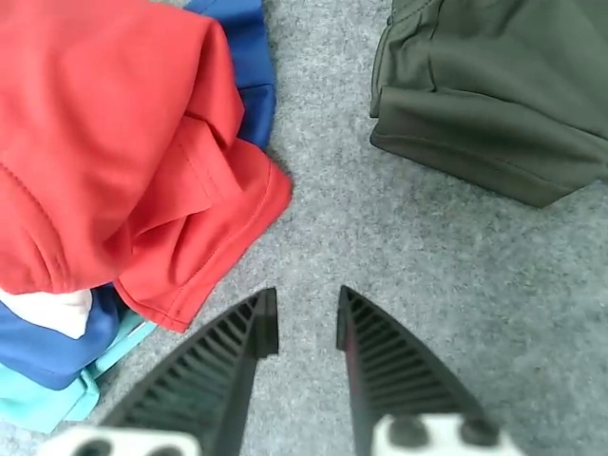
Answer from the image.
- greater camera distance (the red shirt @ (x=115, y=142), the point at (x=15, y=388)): the point at (x=15, y=388)
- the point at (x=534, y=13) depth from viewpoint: 250 mm
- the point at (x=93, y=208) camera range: 169 mm
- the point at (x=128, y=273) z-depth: 240 mm
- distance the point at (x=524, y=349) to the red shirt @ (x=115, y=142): 242 mm
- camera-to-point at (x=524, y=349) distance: 250 mm
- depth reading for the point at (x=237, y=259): 275 mm
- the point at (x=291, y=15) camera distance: 288 mm
